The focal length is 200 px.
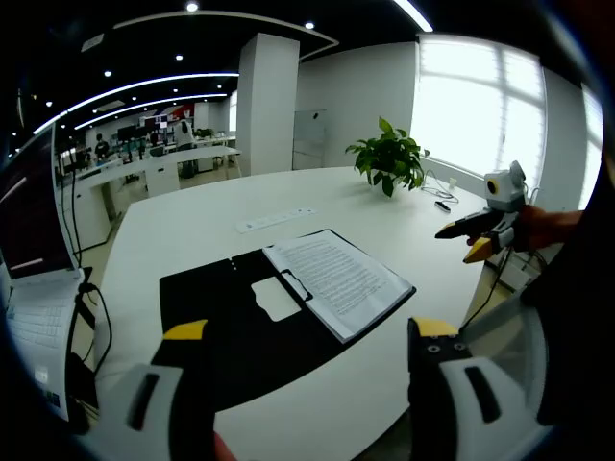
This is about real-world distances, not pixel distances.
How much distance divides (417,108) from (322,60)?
2.081m

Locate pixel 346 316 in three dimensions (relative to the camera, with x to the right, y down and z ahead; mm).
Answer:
(63, 150, 328)

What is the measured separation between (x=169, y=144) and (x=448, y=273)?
5.444 metres

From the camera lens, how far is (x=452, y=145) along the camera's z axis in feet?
5.978

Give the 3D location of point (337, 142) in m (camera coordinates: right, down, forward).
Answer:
(0.452, -1.446, 3.089)

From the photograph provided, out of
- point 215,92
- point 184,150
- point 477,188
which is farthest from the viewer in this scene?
point 215,92

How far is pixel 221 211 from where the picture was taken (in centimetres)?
69.3

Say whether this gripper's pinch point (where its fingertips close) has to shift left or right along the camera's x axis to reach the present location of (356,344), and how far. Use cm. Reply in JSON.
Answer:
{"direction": "right", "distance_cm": 7.3}

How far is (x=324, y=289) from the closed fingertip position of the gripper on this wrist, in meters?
0.277

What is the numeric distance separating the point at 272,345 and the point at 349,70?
3556 mm

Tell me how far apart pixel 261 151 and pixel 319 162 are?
112.6 centimetres

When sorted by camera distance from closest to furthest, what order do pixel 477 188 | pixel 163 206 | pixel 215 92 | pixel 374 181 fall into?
1. pixel 163 206
2. pixel 374 181
3. pixel 477 188
4. pixel 215 92

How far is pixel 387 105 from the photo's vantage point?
2.220 meters

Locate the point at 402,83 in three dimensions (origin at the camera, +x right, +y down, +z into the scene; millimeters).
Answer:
(1207, -1940, 1933)

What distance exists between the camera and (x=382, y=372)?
0.240 meters

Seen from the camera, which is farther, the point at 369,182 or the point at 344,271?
the point at 369,182

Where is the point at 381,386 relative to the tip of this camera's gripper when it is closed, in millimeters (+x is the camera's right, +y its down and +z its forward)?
(100, 170, 103)

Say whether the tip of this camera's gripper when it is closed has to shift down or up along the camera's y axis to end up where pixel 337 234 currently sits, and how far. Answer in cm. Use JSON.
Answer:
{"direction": "up", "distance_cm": 4.6}

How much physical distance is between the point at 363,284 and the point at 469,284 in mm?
318

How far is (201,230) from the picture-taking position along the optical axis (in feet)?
1.869

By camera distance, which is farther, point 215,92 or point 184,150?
point 215,92

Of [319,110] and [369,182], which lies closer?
[369,182]

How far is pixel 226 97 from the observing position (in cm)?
599.2

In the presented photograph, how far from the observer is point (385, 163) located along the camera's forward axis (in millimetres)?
864

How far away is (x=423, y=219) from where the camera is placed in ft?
2.482

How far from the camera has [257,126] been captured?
2544mm

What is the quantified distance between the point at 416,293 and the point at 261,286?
1.101ft
